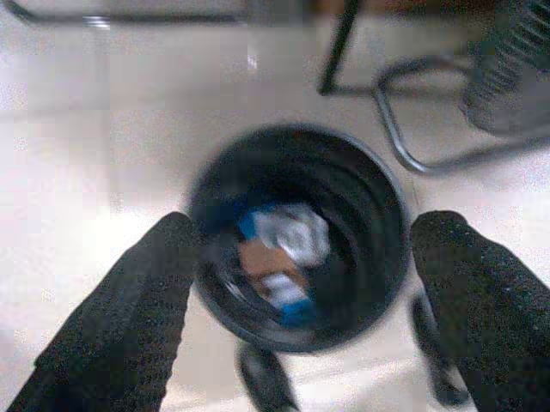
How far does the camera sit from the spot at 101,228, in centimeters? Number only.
56.3
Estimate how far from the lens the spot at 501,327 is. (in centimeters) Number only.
6.6
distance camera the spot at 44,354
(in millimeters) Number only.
61
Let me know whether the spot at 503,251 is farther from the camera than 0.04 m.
yes
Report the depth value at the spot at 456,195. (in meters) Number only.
0.617
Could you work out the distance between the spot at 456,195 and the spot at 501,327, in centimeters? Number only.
61.8
